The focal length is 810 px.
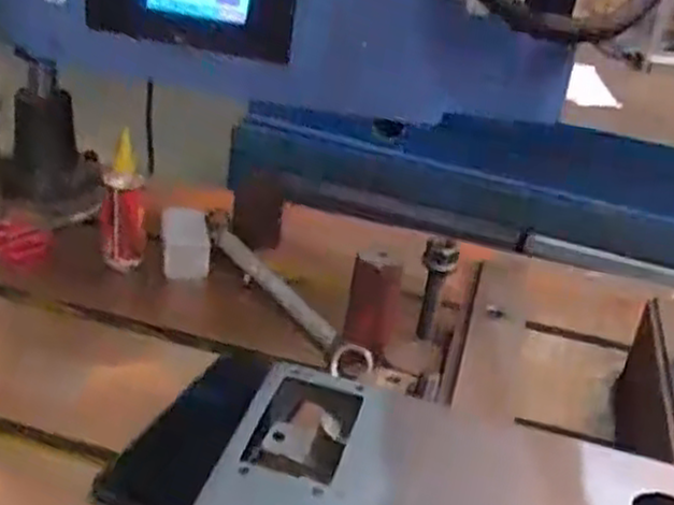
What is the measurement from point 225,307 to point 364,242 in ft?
0.572

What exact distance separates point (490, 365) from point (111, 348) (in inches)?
11.48

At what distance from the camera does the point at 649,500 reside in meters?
0.386

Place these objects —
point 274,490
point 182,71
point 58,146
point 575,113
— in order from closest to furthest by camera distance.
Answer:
point 274,490 < point 58,146 < point 182,71 < point 575,113

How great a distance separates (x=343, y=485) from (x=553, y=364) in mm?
379

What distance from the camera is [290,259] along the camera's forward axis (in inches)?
32.38

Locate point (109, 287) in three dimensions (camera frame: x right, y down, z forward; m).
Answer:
(-0.206, 0.032, 0.729)

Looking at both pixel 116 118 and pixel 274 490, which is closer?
pixel 274 490

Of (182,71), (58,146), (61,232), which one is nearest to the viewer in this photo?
(61,232)

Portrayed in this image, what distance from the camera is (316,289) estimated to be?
2.714 ft

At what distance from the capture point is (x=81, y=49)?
3.015ft

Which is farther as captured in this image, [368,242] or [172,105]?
[172,105]

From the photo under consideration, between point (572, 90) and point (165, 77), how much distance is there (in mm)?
684

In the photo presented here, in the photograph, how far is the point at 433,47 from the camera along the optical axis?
73.7cm

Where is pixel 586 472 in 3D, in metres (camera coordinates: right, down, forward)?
(0.121, 0.107, 0.395)

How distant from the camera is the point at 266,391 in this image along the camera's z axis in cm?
42.2

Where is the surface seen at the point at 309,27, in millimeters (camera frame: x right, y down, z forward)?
(-25, -203, 729)

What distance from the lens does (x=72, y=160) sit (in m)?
0.955

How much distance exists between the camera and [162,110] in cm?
105.8

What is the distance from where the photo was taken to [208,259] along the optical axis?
773 millimetres

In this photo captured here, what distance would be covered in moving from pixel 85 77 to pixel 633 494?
77.0cm

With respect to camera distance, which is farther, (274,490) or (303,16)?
(303,16)

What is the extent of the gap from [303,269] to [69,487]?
35.5 centimetres
